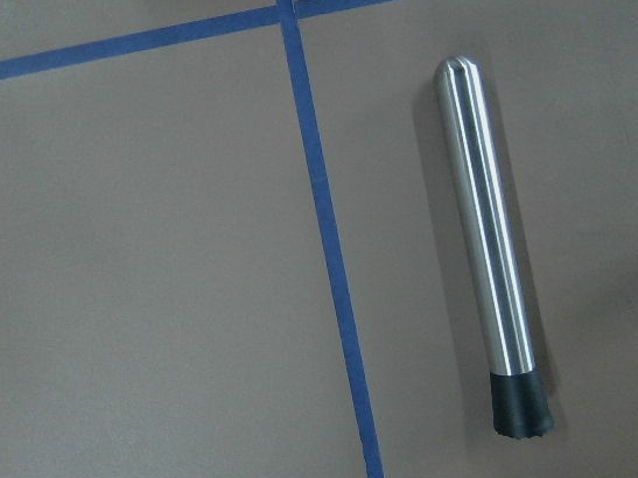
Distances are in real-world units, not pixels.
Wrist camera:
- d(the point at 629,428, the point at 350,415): 16.4 cm.
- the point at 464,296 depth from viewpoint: 31.0 cm.
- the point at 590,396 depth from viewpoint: 31.5 cm.
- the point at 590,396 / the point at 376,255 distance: 15.0 cm.
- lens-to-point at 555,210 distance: 30.6 cm.
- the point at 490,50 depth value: 29.9 cm.
